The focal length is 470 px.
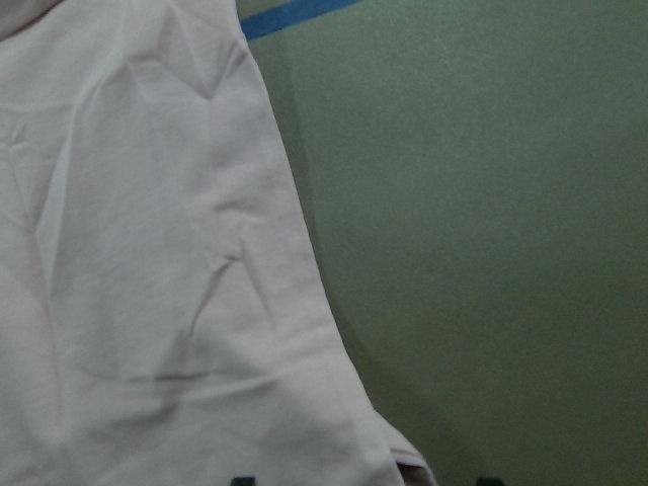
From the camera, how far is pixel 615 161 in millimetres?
156

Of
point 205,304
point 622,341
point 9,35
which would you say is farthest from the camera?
point 9,35

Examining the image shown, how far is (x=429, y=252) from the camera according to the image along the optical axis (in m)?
0.163

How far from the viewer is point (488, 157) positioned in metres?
0.163

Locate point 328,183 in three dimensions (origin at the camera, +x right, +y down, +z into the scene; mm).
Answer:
(1, -21, 172)

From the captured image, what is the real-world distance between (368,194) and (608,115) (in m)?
0.085

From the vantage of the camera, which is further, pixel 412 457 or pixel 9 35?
pixel 9 35

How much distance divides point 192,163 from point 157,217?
2.5cm

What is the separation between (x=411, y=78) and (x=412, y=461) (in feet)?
0.434

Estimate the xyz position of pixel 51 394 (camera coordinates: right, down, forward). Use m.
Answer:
(-0.104, 0.058, 0.177)

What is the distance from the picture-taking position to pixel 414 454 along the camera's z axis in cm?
15.3

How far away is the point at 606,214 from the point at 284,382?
12.3cm

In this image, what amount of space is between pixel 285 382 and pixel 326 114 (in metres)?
0.099

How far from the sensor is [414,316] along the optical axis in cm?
16.1

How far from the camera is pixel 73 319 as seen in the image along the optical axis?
0.589ft

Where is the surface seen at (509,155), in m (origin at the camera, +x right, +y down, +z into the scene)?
(0.064, -0.030, 0.162)

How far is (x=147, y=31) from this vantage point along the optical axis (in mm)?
184

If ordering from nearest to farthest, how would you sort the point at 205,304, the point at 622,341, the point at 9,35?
the point at 622,341 → the point at 205,304 → the point at 9,35

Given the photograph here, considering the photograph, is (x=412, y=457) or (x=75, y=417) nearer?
(x=412, y=457)

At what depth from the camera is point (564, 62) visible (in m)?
0.163

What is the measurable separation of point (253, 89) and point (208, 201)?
46mm

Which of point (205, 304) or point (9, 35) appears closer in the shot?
point (205, 304)

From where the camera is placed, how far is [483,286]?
0.158 meters
